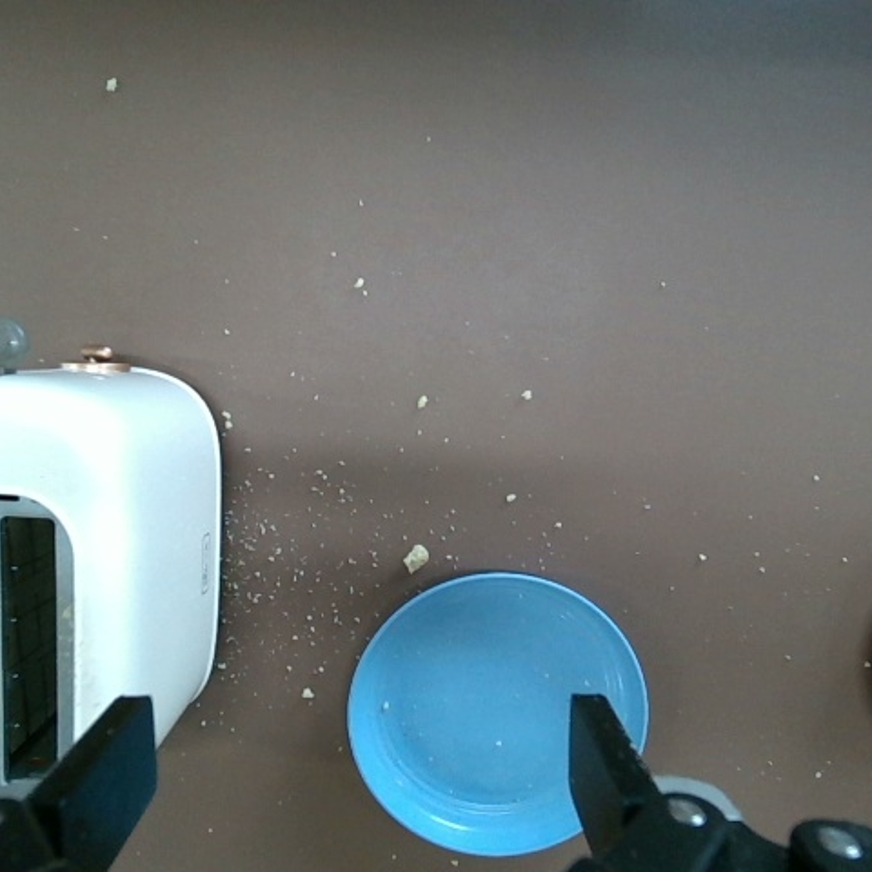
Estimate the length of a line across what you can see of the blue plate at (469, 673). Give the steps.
Real size ≈ 19.5 cm
Edge pixels: (405, 826), (580, 598)
Size in pixels = √((580 − 405)² + (826 − 598)²) = 287 px
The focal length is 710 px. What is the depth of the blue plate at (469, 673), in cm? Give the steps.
Depth = focal length × real size / size in pixels = 710 × 19.5 / 287 = 48.2 cm
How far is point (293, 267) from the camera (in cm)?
45.1
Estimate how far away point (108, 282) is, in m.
0.452
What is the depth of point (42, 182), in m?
0.445
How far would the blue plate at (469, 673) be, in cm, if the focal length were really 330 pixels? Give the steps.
Depth = focal length × real size / size in pixels = 330 × 19.5 / 287 = 22.4 cm
